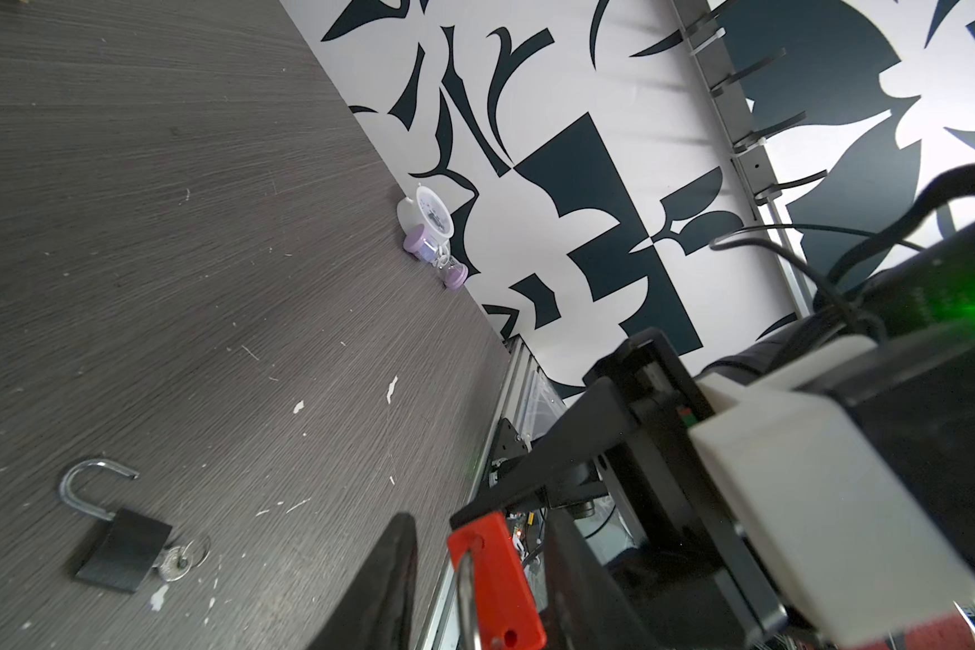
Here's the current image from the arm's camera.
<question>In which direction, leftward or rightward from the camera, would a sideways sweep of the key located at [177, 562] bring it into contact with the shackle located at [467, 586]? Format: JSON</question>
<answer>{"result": "rightward"}</answer>
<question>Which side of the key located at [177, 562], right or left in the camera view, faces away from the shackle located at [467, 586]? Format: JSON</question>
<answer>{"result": "left"}</answer>
